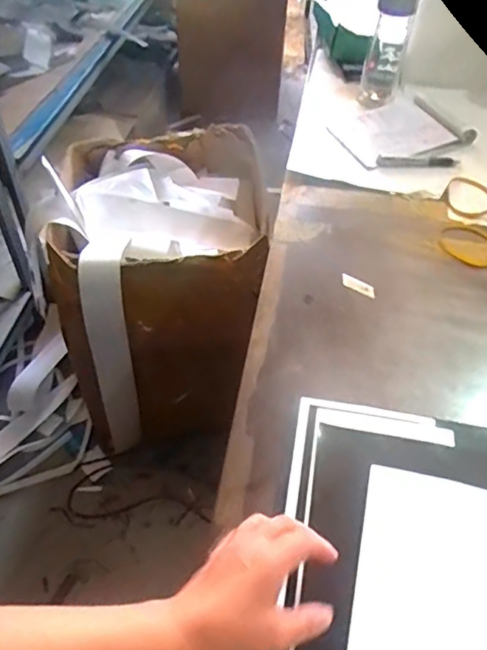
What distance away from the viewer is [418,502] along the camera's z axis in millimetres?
526

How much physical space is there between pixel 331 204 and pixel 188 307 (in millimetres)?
458

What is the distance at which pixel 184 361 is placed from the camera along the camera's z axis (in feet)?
4.210

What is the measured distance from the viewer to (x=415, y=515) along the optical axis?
52.0cm

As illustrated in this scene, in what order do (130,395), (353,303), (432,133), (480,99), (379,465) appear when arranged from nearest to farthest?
1. (379,465)
2. (353,303)
3. (432,133)
4. (480,99)
5. (130,395)

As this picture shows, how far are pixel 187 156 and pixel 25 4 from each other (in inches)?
39.60

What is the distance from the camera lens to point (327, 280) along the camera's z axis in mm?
729

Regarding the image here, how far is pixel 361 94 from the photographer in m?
1.029

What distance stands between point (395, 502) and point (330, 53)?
88.6 centimetres

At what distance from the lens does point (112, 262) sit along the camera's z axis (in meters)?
1.165

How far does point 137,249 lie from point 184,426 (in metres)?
0.450

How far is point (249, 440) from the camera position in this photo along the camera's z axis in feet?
1.896

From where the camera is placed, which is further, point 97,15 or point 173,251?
point 97,15

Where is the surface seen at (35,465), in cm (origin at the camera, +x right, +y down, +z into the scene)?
(-53.6, 36.2, 146.5)

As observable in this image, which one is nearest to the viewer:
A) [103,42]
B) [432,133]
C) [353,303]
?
[353,303]

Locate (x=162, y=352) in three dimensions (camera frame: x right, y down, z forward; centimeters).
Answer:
(-18.2, 6.2, 127.8)

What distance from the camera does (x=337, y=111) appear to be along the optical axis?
1.014m

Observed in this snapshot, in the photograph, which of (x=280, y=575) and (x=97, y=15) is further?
(x=97, y=15)

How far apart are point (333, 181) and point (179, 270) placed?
0.385 metres

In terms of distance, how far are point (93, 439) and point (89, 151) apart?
0.745 metres

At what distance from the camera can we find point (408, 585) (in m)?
0.484

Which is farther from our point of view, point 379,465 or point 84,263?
point 84,263

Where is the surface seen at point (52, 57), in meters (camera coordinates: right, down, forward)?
(-0.625, -0.872, 1.874)
